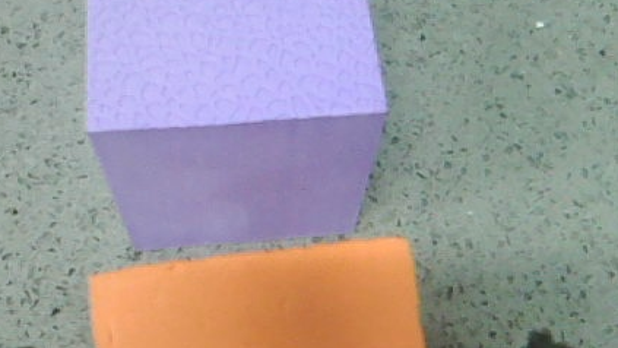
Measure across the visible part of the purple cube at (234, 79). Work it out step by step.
Physical size ~ 6.0 cm
Endpoints: (88, 79), (383, 79)
Size in the image = 383 - 88 = 295 px
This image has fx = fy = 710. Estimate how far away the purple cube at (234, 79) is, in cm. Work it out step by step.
Depth = focal length * physical size / size in the image = 710 * 6.0 / 295 = 14.4 cm
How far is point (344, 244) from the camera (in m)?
0.131
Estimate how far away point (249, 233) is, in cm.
18.9
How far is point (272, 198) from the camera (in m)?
0.172
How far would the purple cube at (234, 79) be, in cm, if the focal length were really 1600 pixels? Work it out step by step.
Depth = focal length * physical size / size in the image = 1600 * 6.0 / 295 = 32.5 cm
